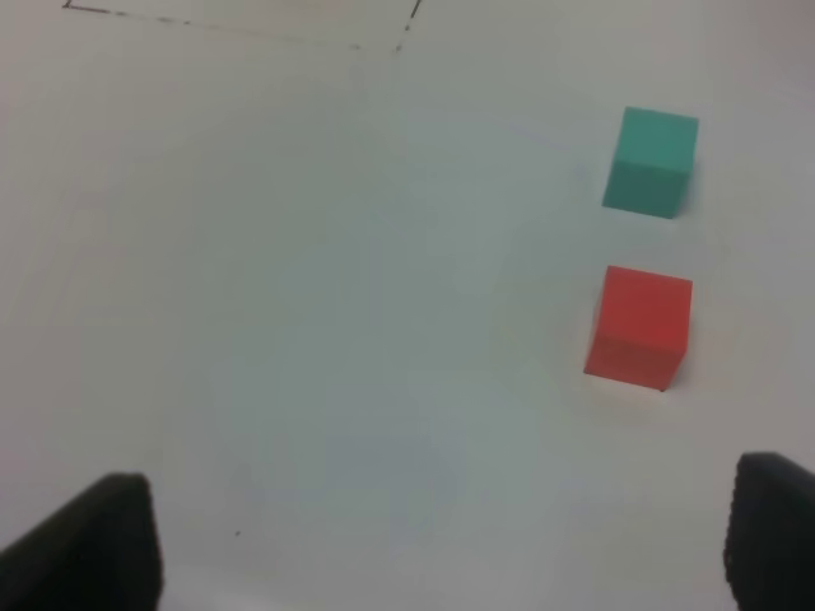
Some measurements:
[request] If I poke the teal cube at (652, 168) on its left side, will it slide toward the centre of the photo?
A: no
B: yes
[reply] A
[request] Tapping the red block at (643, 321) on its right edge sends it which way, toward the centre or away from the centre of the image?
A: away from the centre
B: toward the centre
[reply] B
